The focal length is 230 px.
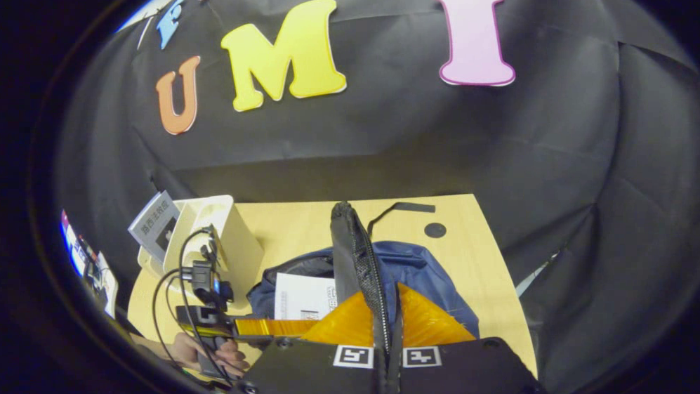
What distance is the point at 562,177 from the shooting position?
461 mm

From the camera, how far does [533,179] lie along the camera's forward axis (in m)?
0.505

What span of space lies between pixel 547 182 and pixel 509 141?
205 millimetres

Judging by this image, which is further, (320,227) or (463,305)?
(320,227)

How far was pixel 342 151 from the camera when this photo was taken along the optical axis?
1.968 feet

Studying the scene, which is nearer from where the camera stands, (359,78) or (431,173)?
(359,78)

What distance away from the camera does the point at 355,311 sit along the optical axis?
0.342ft

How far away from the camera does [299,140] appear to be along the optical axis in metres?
0.611

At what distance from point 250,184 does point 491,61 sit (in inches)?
32.11

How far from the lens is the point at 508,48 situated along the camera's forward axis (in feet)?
1.031

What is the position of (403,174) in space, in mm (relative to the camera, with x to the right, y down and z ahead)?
(146, -72, 621)

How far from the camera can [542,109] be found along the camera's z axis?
38.1 cm

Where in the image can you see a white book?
(301, 296)

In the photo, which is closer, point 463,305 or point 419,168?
point 463,305

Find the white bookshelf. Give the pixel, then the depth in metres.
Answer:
[236, 240], 0.484 metres

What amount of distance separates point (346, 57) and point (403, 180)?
0.405m

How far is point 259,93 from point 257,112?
62 mm

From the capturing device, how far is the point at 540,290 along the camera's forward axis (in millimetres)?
672

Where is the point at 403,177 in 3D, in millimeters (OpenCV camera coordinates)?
(148, -64, 631)
